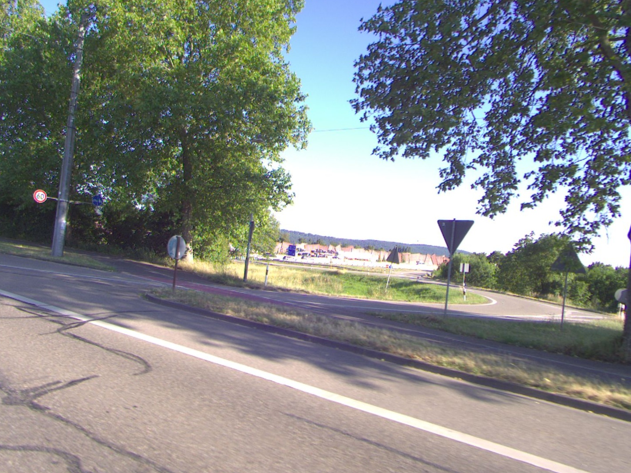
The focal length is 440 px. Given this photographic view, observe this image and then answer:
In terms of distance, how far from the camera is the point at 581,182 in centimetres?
1262

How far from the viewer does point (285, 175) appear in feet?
78.6

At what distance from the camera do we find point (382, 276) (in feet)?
254

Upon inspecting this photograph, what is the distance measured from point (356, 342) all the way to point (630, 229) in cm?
722

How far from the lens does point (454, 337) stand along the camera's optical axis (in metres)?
10.5

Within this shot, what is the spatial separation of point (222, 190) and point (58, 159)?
10111mm

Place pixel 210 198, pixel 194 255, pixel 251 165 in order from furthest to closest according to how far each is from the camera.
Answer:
pixel 194 255, pixel 251 165, pixel 210 198

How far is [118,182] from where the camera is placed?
22.5 metres

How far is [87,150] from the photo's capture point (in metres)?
26.5

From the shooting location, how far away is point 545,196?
35.1ft

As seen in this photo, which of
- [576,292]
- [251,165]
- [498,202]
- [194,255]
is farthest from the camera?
[576,292]

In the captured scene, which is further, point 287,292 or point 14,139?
point 14,139

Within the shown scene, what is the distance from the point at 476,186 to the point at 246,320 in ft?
24.8

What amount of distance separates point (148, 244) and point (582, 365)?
27.7 m

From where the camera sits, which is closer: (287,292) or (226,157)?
(287,292)

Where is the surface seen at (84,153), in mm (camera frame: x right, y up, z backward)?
(-14050, 4829, -26435)

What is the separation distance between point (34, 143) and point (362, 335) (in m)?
27.7

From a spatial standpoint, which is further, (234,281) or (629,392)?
(234,281)

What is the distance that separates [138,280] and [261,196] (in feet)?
31.1

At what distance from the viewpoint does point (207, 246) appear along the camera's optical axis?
99.0ft

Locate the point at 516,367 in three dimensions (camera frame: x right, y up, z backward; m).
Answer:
(3.34, -2.10, -7.22)

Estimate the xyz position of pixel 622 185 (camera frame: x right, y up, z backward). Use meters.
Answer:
(9.05, 1.42, -13.09)

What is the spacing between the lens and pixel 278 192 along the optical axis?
2395 centimetres
